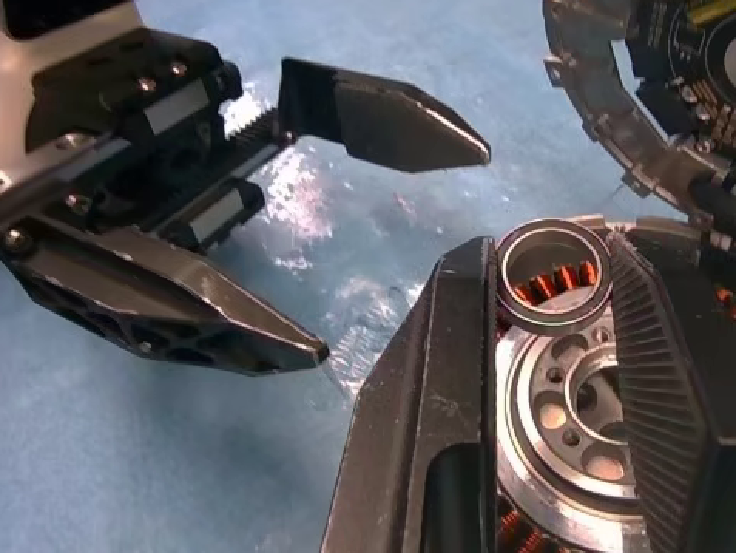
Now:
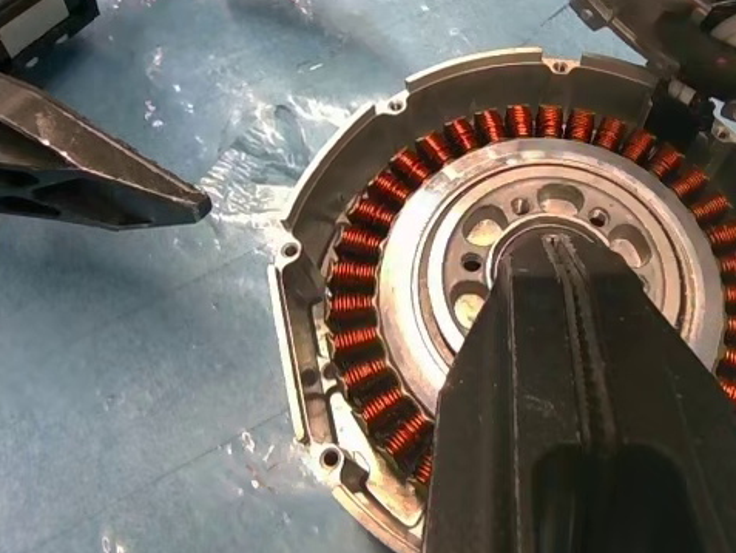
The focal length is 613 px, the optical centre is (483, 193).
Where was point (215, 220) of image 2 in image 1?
[342, 385]
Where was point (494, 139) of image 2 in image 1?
[570, 288]
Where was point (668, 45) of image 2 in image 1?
[702, 202]
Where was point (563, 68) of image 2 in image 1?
[623, 229]
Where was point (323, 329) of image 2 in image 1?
hidden
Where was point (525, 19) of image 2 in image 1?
[590, 200]
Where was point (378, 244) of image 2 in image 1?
hidden
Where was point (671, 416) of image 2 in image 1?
on the gripper
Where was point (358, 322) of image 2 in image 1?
hidden
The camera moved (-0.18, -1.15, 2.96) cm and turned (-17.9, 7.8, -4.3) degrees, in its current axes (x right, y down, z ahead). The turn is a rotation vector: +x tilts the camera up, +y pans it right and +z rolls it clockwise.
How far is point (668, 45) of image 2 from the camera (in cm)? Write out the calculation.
Same point in image 1: (702, 202)
Lens distortion: small
Without the rotation = (702, 202) rotated by (17.9, -7.8, 4.3) degrees = (624, 22)
Shift in x = 624 − 668 = -44 px
Pixels from centre = 624 − 483 = 141 px
Depth = (focal length × move right − pixels from centre × move ahead) ÷ shift = (613 × (-0.18) − 141 × 2.96) ÷ (-44) = (-110.34 − 417.36) ÷ (-44) = -527.7 ÷ (-44) = 12.0 cm
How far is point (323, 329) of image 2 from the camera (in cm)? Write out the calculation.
Same point in image 1: hidden, so can't triangulate
Estimated depth ≈ 10.6 cm
